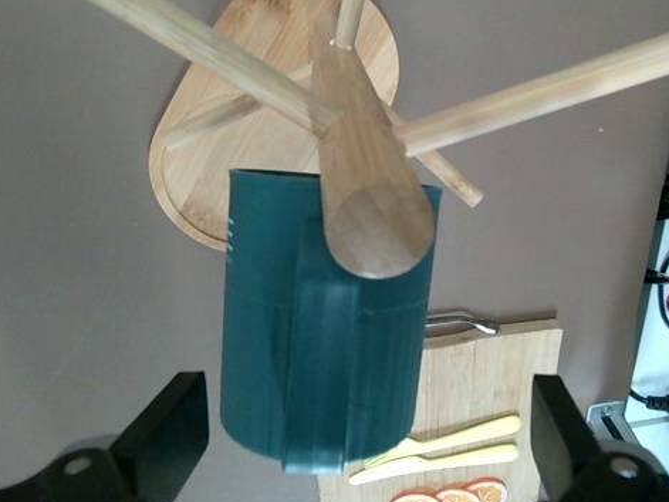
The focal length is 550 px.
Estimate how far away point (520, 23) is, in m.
0.402
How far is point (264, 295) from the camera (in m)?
0.174
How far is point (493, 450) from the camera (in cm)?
55.9
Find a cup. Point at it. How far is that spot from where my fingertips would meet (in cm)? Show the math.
Where the fingertips would meet: at (369, 406), depth ≈ 16.4 cm
Cup: at (321, 342), depth ≈ 15.3 cm
Forward = object depth − fingertip depth = 15.3 − 16.4 = -1.1 cm
Right of the fingertips ≈ -1.2 cm
Down from the fingertips ≈ -2.2 cm
Distance = √(forward² + right² + down²) = √((-1.1)² + (-1.2)² + (-2.2)²) = 2.7 cm
